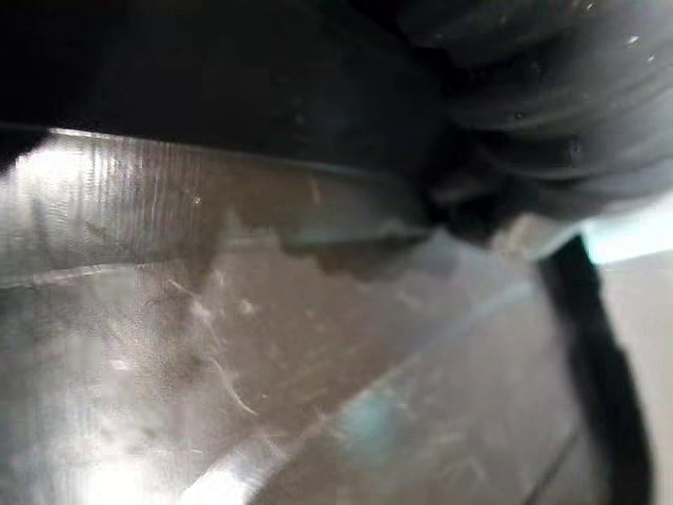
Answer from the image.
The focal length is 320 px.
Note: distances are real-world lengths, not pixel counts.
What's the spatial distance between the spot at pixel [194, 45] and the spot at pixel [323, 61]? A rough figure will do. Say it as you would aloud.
three centimetres
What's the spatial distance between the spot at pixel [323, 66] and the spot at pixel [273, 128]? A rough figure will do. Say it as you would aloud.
two centimetres
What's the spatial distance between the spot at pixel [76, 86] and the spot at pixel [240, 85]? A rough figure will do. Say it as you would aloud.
three centimetres
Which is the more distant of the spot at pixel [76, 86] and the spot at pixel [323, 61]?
the spot at pixel [323, 61]
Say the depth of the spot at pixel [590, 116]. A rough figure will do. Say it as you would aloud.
six centimetres
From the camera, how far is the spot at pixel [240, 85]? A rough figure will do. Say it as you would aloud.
six centimetres
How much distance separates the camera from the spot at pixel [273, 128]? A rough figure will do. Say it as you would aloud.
seven centimetres
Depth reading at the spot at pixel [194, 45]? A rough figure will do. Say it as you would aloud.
five centimetres
